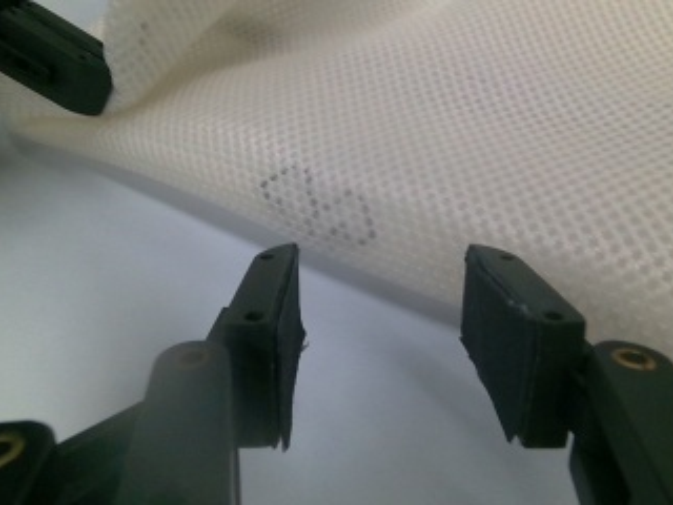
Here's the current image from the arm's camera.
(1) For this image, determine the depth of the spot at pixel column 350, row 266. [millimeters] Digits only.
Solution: 156
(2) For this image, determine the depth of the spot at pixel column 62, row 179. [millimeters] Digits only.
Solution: 210
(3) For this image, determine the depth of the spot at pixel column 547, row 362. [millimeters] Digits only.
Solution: 71
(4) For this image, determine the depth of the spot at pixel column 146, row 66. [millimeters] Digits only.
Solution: 181
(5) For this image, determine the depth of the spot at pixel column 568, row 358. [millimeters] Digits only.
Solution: 71
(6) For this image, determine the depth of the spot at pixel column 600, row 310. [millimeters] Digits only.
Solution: 107
